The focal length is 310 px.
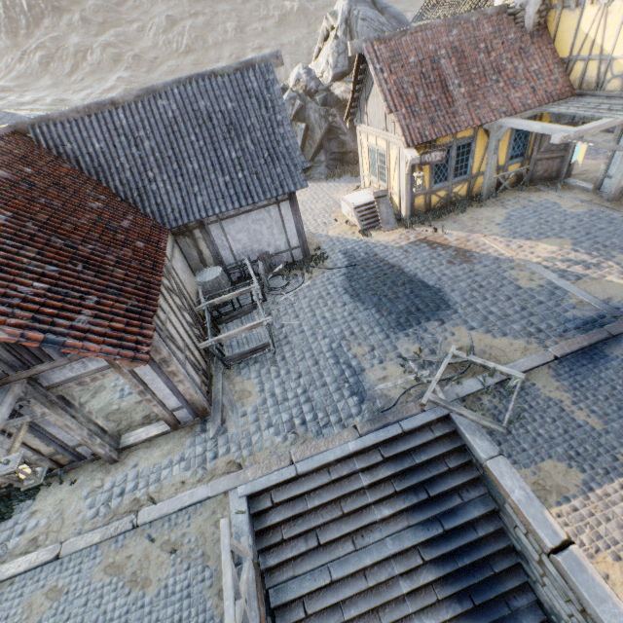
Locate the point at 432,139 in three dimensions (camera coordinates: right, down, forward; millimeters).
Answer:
(4046, -5735, 10398)

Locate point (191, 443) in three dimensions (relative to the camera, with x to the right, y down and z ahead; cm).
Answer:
(-270, 297, 700)

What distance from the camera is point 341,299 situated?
9750 mm

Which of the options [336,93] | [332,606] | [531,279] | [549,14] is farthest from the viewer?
[336,93]

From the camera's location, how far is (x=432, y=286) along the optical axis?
9.36 metres

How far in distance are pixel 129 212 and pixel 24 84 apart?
6721 centimetres

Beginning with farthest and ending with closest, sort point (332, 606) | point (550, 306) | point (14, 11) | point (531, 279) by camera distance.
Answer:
point (14, 11)
point (531, 279)
point (550, 306)
point (332, 606)

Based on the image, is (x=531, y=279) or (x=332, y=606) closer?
(x=332, y=606)

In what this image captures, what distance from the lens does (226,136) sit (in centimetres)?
913

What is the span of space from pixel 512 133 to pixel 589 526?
12.4 metres

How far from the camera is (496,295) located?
28.1ft

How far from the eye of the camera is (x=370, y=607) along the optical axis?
18.1 ft

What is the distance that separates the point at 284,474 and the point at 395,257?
7790mm

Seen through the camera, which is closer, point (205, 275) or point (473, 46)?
point (205, 275)

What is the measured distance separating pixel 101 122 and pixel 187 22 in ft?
233

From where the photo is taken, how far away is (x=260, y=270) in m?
10.4

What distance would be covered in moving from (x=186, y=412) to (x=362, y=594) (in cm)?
496

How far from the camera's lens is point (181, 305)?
321 inches

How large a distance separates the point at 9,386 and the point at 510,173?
16.1 meters

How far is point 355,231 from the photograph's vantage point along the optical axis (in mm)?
12836

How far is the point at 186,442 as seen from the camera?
7047 millimetres

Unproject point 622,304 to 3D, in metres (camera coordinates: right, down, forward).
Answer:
(7.54, -0.18, 7.55)

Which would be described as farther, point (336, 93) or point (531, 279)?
point (336, 93)
